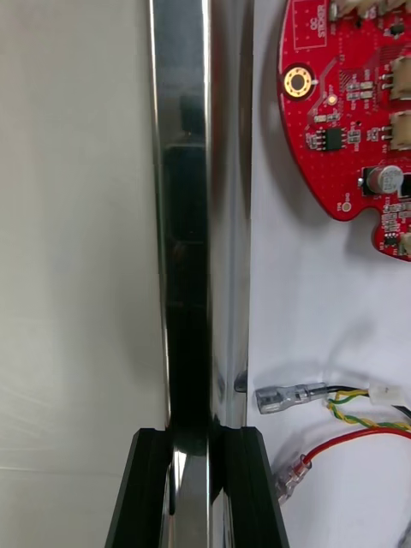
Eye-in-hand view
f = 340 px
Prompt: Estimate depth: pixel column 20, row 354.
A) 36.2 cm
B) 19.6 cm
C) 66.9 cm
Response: B

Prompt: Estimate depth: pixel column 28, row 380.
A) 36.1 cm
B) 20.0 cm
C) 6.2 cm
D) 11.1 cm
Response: B

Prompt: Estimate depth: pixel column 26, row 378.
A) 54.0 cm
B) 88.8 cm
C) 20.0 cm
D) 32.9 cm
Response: C

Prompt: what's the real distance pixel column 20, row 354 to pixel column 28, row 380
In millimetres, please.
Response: 17 mm

